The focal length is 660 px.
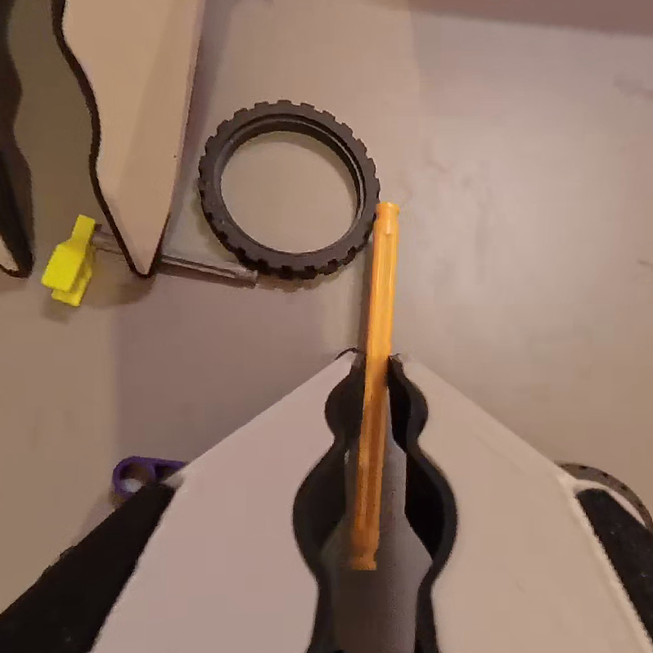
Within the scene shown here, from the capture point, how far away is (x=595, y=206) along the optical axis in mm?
183

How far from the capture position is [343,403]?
0.12 metres

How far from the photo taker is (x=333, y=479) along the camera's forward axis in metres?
0.10

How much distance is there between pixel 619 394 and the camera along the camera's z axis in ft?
0.55
